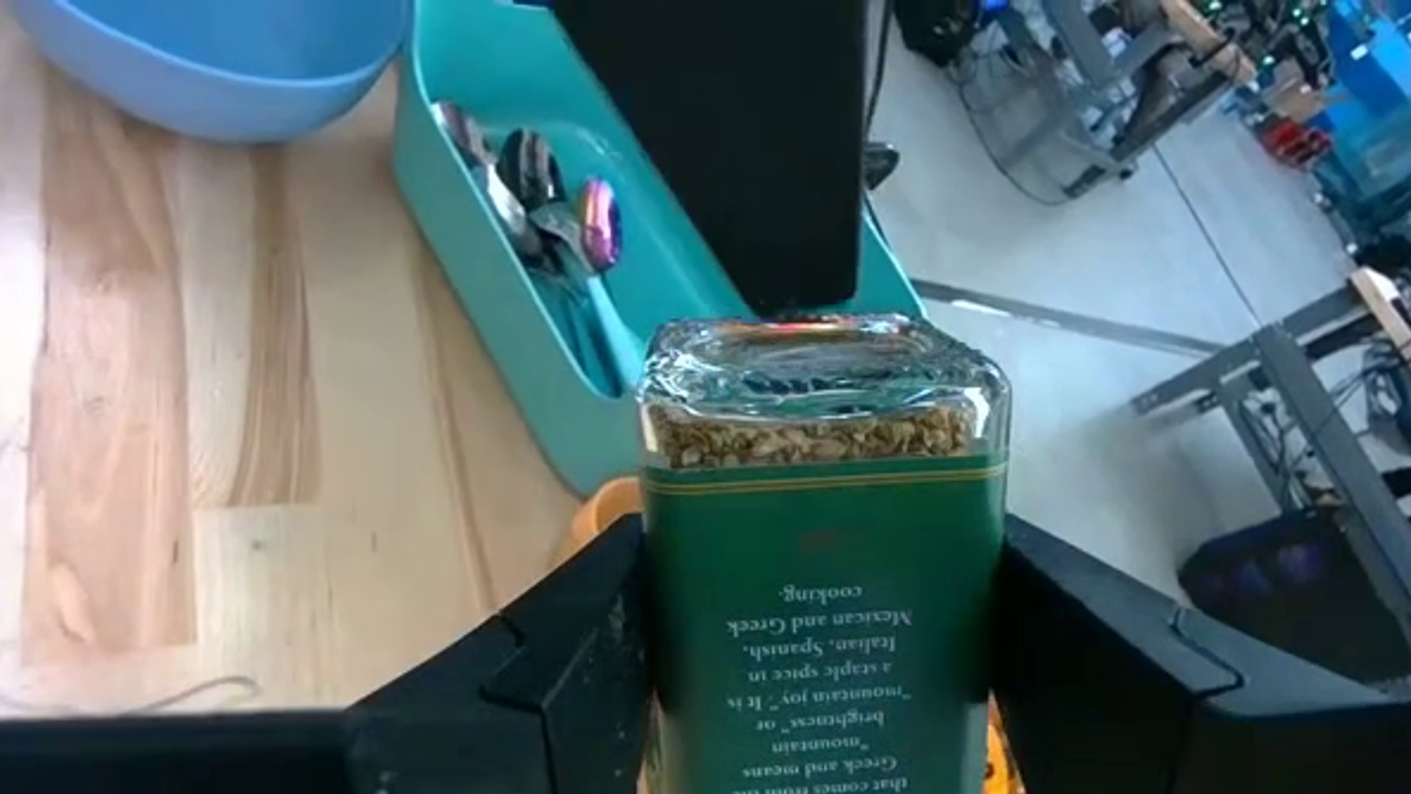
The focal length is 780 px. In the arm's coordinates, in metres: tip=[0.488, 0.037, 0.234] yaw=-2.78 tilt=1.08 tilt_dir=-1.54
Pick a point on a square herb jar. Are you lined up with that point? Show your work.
Square herb jar: pixel (820, 597)
Going straight down, the gripper lands at: (830, 553)
Offset right in the picture ≈ -0.013 m
Offset up in the picture ≈ -0.014 m
Picture right, in the arm's axes = (cos(yaw), sin(yaw)) = (cos(-2.78), sin(-2.78)) = (-0.935, -0.354)
Picture up, in the arm's axes = (-sin(yaw), cos(yaw)) = (0.354, -0.935)
Move = offset right × picture right + offset up × picture up = -0.013 × (-0.935, -0.354) + (-0.014) × (0.354, -0.935) = (0.007, 0.018) m
Target = tip + move = (0.488, 0.037) + (0.007, 0.018) = (0.495, 0.055) m
Length of the move = √(0.007² + 0.018²) = 0.019 m
Lined up (within 0.02 m)? 0.019 < 0.02, so yes
